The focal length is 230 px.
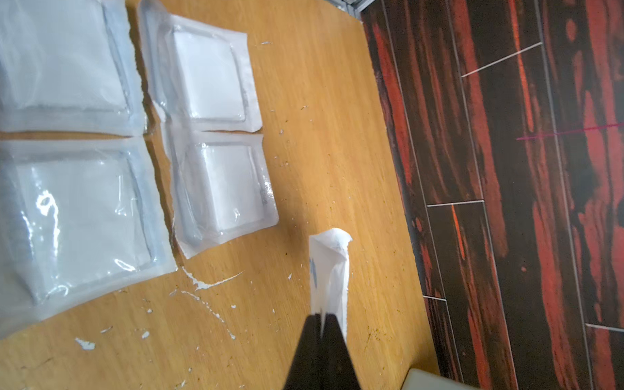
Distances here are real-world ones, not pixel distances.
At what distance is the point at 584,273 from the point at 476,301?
7.15 inches

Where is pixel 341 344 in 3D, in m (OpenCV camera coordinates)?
(0.010, 0.047, 0.076)

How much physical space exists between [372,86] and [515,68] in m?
0.233

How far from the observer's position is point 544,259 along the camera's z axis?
0.398 m

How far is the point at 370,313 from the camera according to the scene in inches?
14.83

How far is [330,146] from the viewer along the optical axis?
349mm

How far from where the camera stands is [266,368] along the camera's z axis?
0.757ft

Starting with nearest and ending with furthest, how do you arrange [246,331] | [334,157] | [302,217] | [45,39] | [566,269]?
[45,39]
[246,331]
[302,217]
[334,157]
[566,269]

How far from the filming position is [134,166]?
16.8 cm

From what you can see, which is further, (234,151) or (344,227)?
(344,227)

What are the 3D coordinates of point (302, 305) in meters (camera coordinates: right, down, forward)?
(-0.011, 0.124, 0.273)

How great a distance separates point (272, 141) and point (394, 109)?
0.359m

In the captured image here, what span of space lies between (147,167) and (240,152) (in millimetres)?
81

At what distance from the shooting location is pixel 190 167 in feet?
0.645

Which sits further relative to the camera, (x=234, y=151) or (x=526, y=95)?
(x=526, y=95)

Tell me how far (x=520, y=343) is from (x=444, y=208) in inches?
11.49

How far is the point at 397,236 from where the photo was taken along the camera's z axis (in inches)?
18.92

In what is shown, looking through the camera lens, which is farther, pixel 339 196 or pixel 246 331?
pixel 339 196

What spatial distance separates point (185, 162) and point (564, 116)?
0.524 meters

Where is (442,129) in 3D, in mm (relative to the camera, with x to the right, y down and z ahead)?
(264, -125, 461)

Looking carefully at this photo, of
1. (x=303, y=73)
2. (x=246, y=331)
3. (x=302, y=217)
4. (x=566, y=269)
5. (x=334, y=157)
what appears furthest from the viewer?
(x=566, y=269)

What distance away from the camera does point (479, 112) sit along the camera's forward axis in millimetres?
414

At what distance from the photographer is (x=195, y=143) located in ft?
0.666
